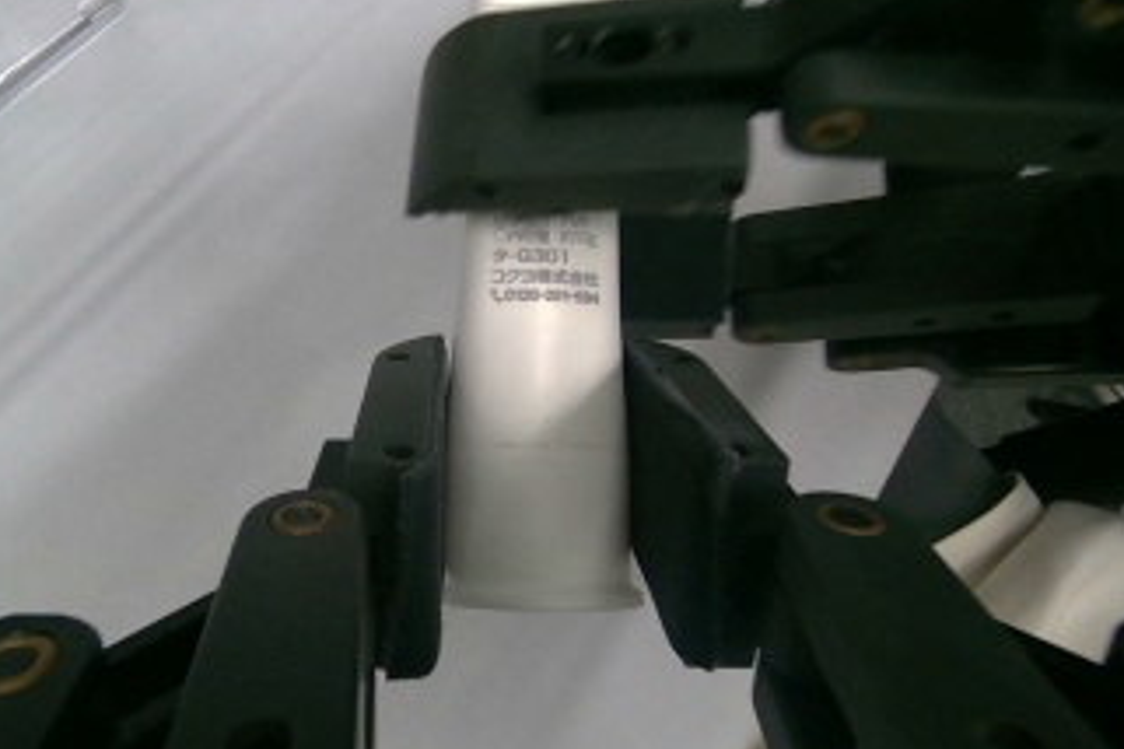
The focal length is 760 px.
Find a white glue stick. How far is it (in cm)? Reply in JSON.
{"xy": [537, 446], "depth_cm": 8.8}
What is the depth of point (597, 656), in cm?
18.3
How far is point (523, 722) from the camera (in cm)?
17.4
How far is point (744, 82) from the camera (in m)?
0.08
